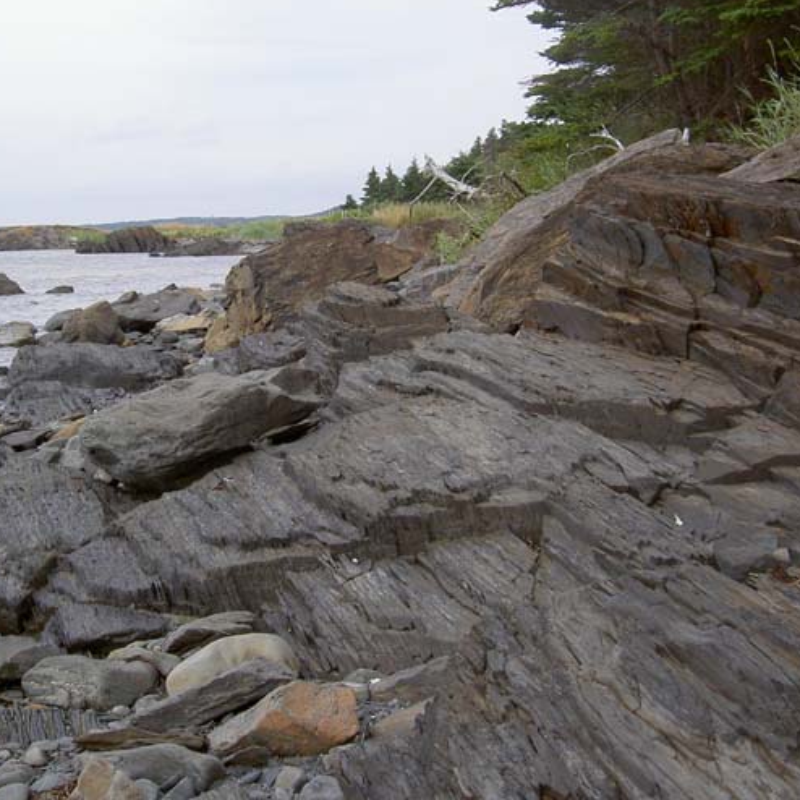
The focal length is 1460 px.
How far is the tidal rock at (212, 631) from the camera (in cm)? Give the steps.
Edges: (159, 646), (255, 615)
Actual size ~ 37.6 cm
Apparent size = sqrt((255 - 159)**2 + (646 - 615)**2) = 101 px
Depth = focal length * actual size / apparent size = 1460 * 37.6 / 101 = 543.5 cm
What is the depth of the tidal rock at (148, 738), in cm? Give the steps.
Edges: (75, 739), (205, 739)
Actual size ~ 40.7 cm
Apparent size = 205 - 75 = 130 px
Depth = focal length * actual size / apparent size = 1460 * 40.7 / 130 = 457.1 cm
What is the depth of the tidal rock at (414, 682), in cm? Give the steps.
Edges: (369, 694), (449, 666)
Actual size ~ 27.9 cm
Apparent size = sqrt((449 - 369)**2 + (694 - 666)**2) = 85 px
Depth = focal length * actual size / apparent size = 1460 * 27.9 / 85 = 479.2 cm
